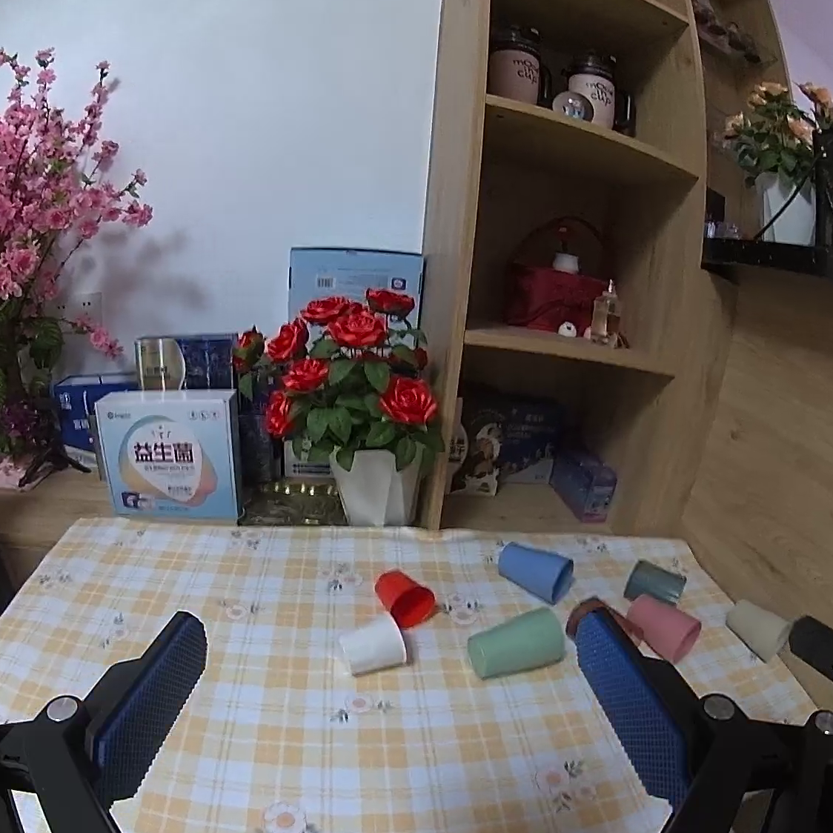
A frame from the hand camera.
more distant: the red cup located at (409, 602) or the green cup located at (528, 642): red cup
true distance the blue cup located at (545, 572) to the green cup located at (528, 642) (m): 0.150
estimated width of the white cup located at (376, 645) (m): 0.067
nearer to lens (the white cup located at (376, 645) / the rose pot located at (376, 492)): white cup
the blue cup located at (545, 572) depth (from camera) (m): 0.600
